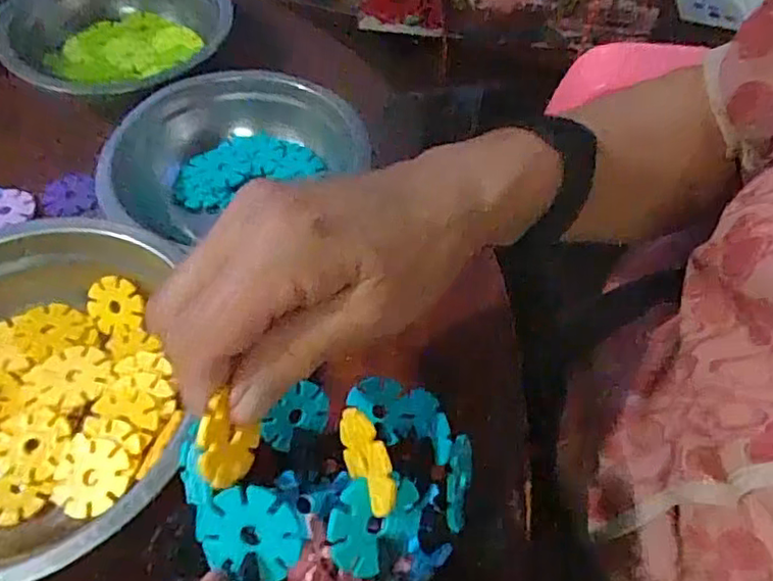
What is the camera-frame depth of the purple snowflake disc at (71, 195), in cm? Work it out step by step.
Edges: (39, 197), (96, 197)
True size across the view ≈ 3.5 cm
Apparent size = 96 − 39 = 57 px
Focal length ≈ 640 px
Depth = focal length × true size / apparent size = 640 × 3.5 / 57 = 39.3 cm
